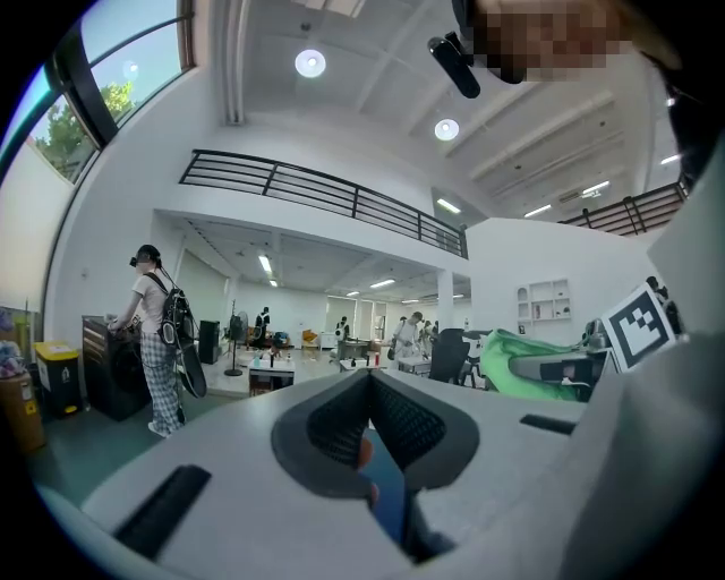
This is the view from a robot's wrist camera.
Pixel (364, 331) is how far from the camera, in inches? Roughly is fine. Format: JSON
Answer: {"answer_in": 246}
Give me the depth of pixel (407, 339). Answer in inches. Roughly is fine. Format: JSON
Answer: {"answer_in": 132}
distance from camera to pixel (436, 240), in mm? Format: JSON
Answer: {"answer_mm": 3561}
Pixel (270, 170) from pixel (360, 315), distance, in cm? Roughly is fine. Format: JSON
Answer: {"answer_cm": 511}
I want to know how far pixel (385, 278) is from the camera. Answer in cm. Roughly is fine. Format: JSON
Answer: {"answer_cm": 501}
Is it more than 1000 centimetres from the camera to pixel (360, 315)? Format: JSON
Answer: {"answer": false}
